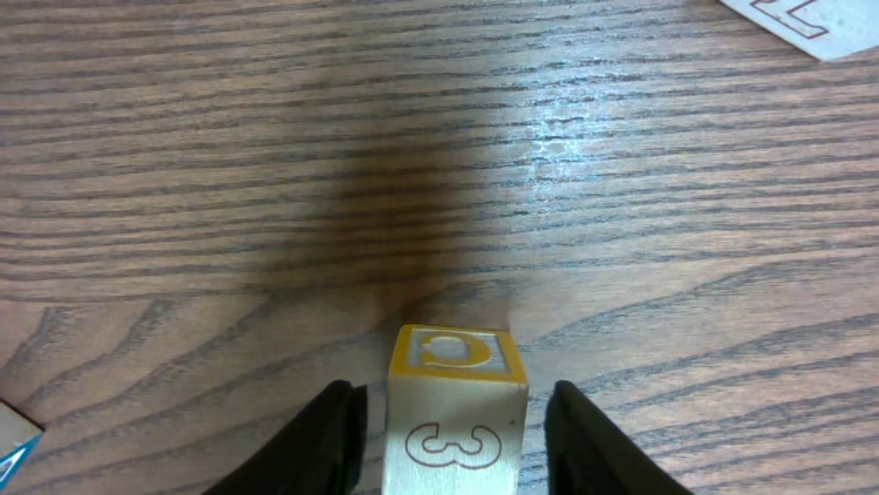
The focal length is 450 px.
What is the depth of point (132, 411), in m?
0.13
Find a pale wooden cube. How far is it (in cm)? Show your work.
Pixel: (456, 376)
Endpoints: (388, 409), (523, 416)
Size in the image = √((523 − 388)² + (416 − 409)²) = 135 px
Physical size ≈ 2.7 cm
Distance = focal length × physical size / size in the image = 450 × 2.7 / 135 = 9.0 cm
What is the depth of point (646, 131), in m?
0.11
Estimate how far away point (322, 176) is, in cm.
11.4
